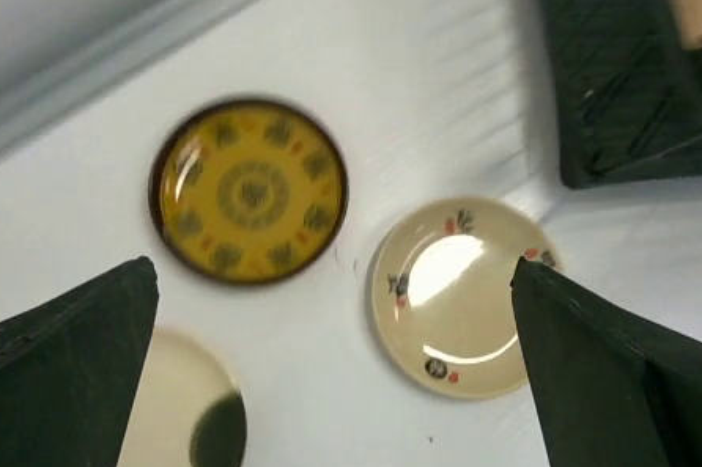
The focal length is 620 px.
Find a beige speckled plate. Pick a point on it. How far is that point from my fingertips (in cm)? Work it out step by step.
Where the fingertips would meet: pixel (332, 275), depth ≈ 14.9 cm
Beige speckled plate: pixel (446, 261), depth ≈ 48.2 cm
Ahead = object depth - fingertip depth = 48.2 - 14.9 = 33.3 cm
Right of the fingertips ≈ 7.4 cm
Down from the fingertips ≈ 3.1 cm
Distance = sqrt(ahead^2 + right^2 + down^2) = sqrt(33.3^2 + 7.4^2 + 3.1^2) = 34.3 cm
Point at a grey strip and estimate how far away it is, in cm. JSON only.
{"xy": [51, 95], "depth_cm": 50.1}
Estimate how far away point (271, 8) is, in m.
0.521
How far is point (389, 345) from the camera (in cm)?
45.3
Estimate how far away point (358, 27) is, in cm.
52.4
